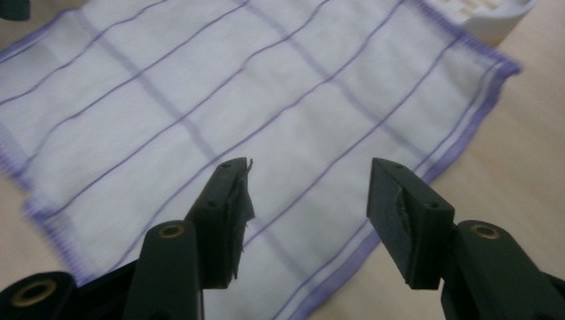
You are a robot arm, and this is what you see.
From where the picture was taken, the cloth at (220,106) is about 0.176 m away.
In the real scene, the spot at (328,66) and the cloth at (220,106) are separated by 0.074 m, point to point.
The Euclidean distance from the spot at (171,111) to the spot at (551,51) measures 0.249 m.
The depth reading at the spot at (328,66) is 0.187 m.
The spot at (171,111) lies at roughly 0.175 m from the camera.
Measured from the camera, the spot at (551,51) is 0.191 m away.
